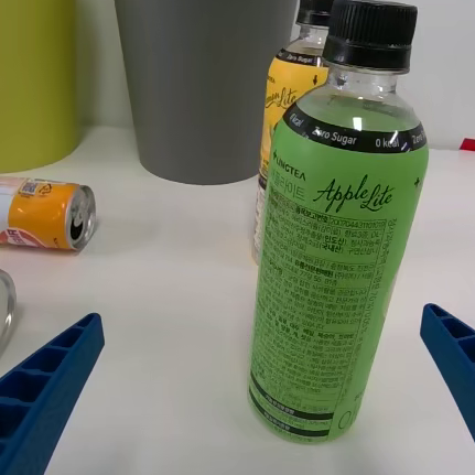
Is the upright green bottle's width under 2.4 centimetres? No
From the camera, how far is the upright green bottle? Roughly is fine. Write numbers in words. Sixteen centimetres
